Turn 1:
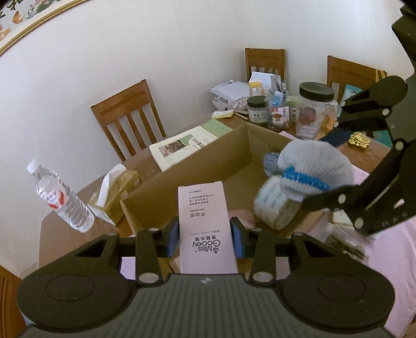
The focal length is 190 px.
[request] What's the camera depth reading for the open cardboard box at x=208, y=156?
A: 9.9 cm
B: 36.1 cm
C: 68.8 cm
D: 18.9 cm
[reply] B
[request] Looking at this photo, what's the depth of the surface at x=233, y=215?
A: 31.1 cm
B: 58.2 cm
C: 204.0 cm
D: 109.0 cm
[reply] A
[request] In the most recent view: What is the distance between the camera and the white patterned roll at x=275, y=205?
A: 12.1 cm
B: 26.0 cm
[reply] B
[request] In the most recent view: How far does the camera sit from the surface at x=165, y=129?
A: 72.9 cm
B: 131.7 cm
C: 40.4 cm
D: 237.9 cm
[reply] B
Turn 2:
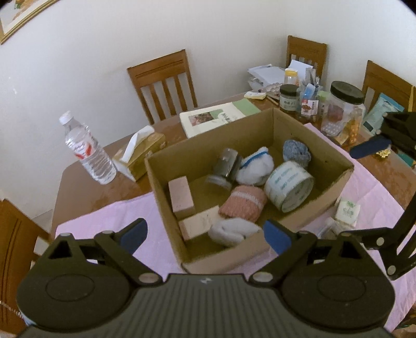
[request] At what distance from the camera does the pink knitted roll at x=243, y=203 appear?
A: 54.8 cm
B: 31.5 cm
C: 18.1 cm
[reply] B
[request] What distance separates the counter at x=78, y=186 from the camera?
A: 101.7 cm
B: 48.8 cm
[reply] B
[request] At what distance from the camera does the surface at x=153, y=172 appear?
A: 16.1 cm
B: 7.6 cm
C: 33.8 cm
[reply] C
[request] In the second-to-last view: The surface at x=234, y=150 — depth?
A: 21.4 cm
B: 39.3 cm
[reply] B
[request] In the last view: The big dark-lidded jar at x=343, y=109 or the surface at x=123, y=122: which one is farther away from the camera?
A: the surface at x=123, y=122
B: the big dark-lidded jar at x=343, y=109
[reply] A
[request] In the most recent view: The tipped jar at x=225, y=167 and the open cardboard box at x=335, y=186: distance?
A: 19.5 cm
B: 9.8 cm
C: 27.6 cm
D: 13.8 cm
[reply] A
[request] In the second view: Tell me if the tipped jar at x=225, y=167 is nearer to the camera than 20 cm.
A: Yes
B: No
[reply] B
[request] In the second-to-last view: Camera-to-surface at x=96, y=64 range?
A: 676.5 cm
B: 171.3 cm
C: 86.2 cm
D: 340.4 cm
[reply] C
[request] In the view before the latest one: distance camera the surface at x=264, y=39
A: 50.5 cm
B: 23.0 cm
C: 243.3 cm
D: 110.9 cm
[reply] D
